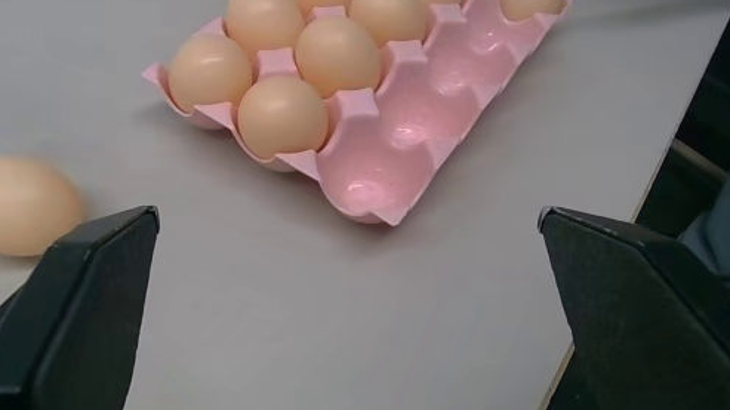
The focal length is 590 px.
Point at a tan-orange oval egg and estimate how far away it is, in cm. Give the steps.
Location: (14, 203)
Endpoints: (16, 157), (16, 255)
Apparent span = 255 - 157 = 98 px
Real span ≈ 3.6 cm
Distance from the camera = focal length * real span / apparent span = 590 * 3.6 / 98 = 21.7 cm
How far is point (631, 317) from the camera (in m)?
0.08
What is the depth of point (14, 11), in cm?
32.8
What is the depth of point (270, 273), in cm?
23.0
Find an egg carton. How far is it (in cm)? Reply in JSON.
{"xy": [399, 132], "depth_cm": 27.4}
